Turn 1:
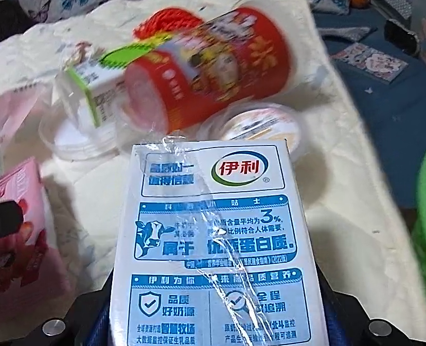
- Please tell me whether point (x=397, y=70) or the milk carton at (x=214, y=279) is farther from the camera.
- point (x=397, y=70)
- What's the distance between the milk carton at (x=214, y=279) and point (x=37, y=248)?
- 12.3 cm
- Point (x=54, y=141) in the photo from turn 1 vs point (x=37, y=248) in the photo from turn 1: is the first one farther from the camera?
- yes
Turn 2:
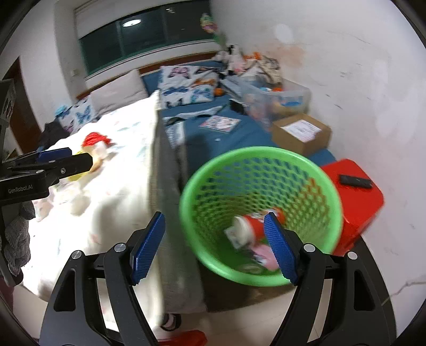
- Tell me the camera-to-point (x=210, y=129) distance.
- 96.3 cm
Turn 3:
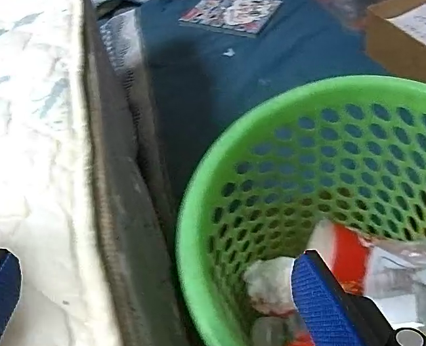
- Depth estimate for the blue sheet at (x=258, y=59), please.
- 80.0 cm
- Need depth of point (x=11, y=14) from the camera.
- 42.5 cm
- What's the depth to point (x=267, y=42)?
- 83.5 cm
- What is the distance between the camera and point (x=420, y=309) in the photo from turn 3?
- 31.2 cm
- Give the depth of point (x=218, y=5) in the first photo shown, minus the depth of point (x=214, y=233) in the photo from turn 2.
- 9.4 cm
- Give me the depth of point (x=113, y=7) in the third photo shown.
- 108.5 cm
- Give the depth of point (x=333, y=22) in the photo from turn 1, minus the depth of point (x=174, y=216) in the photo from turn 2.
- 81.1 cm
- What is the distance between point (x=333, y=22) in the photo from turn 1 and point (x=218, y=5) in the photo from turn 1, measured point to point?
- 87.6 cm
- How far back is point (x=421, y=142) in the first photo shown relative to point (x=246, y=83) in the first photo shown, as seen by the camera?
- 40.6 cm
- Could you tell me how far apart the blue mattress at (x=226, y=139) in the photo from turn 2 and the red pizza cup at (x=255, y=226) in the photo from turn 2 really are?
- 59.9 cm
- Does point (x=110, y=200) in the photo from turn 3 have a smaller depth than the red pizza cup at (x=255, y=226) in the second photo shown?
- yes
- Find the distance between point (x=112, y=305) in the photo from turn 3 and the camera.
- 18.4 cm
